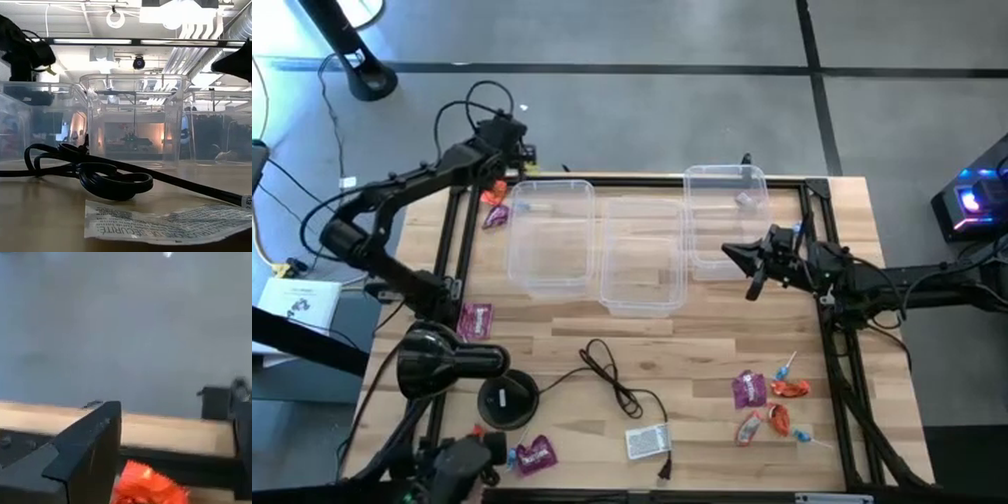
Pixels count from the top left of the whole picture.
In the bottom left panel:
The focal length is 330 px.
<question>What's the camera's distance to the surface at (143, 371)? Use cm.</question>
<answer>~121.6 cm</answer>
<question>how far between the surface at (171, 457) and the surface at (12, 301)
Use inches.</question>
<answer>~59.5 in</answer>
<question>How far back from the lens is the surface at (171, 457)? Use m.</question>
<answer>~0.232 m</answer>
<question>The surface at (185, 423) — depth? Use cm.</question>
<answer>~25.5 cm</answer>
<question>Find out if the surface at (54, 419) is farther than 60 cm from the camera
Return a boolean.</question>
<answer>false</answer>
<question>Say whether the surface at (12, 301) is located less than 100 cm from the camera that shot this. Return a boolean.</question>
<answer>false</answer>
